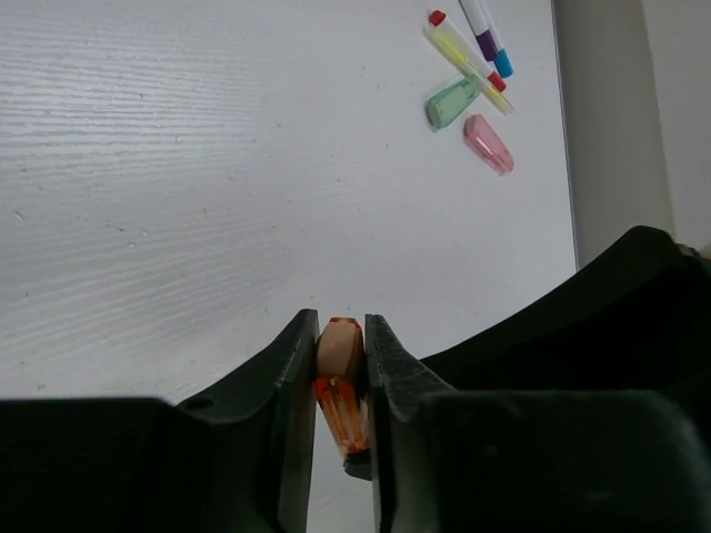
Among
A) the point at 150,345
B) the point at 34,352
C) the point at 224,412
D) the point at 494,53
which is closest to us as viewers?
the point at 224,412

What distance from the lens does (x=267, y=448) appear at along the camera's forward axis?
0.07 m

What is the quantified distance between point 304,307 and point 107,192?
0.13 m

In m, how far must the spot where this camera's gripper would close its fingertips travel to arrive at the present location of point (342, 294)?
0.16

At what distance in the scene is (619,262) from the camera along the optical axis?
0.13 m

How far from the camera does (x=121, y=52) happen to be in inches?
8.21

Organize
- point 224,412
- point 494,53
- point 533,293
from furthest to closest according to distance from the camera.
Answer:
point 533,293
point 494,53
point 224,412

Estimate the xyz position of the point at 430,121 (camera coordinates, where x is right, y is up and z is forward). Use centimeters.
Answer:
(6.3, 13.2, 37.9)

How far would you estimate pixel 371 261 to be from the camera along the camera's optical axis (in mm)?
330

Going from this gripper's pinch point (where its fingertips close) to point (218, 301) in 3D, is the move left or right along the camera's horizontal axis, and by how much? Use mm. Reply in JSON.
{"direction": "left", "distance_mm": 73}

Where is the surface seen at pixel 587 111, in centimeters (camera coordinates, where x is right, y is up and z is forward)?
(33.1, 23.4, 62.4)

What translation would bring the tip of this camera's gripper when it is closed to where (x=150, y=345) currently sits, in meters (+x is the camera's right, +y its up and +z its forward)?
(-0.100, -0.021, 0.071)

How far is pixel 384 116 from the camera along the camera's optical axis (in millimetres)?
339

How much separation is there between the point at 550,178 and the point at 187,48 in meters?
0.47

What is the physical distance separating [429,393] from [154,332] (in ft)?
0.60

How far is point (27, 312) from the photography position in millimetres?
184

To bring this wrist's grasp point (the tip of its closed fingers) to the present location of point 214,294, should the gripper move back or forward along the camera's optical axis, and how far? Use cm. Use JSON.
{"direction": "forward", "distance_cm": 9.4}

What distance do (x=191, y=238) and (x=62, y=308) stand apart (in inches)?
2.69

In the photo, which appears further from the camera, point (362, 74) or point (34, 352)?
point (362, 74)

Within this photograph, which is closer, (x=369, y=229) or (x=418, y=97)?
(x=369, y=229)

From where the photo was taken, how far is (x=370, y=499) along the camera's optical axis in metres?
0.33

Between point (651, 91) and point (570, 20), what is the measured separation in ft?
0.50

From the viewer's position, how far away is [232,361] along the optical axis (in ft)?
0.83

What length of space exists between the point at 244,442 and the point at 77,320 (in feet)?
0.60

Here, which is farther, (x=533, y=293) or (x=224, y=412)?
(x=533, y=293)

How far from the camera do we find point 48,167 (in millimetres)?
189

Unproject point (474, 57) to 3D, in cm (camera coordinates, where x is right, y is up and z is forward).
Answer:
(11.1, 20.6, 41.3)
